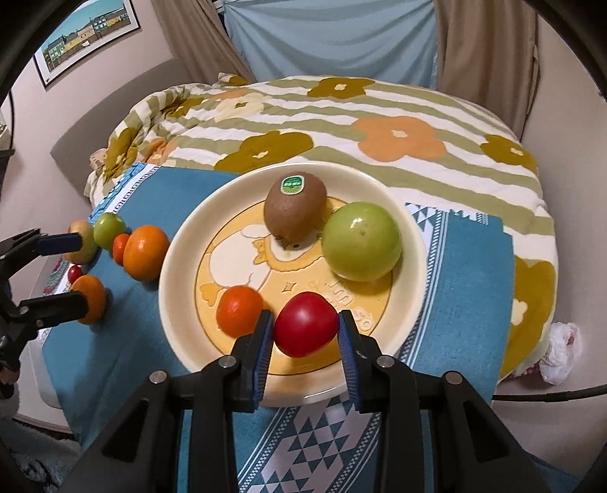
Question: Determine the vector, in centimeters, from the camera's origin to the kiwi, with components along x right, y down, z forward.
Answer: [-0.7, -3.5, 17.2]

Question: Give the small tangerine's coordinates in the camera frame, in centimeters, with axes x right, y down, z forward.
Answer: [-3.9, 3.2, 13.5]

